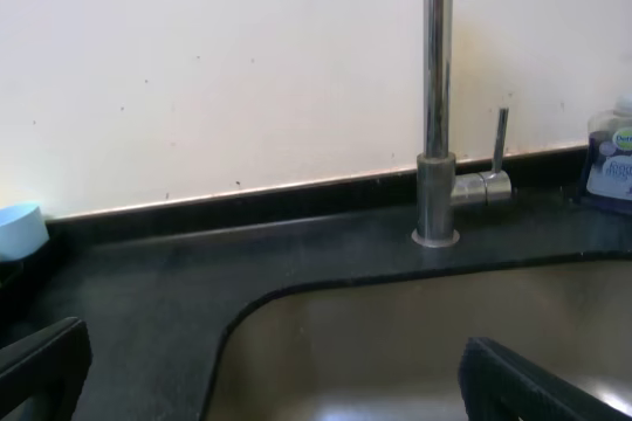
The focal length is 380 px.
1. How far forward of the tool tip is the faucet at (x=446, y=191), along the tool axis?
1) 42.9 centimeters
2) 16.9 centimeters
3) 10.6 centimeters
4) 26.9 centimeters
4)
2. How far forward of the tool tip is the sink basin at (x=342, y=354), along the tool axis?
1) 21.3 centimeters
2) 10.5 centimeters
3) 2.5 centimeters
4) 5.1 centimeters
1)
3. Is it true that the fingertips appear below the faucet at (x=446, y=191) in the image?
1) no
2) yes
2)
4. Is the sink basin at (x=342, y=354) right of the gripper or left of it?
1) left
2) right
2)
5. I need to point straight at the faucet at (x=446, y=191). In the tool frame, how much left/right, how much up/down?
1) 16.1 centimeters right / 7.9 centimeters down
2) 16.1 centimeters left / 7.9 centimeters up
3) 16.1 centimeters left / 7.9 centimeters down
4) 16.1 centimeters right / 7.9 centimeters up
1)
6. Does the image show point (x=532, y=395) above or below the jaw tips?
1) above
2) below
2)
